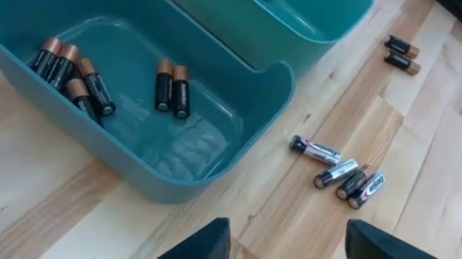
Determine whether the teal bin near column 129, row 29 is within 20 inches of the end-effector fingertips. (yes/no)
Yes.

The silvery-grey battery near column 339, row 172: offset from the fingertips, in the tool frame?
Right 2.6 inches / down 2.1 inches / forward 8.5 inches.

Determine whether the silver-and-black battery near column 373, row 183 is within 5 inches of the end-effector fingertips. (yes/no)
No.

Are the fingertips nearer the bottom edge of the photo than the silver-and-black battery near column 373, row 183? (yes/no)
Yes.

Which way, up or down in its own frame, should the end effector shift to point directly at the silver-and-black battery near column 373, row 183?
Down.

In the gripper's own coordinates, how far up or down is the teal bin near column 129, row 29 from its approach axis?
Up 3.0 inches.

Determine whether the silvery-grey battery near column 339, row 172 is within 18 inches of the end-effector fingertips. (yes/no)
Yes.

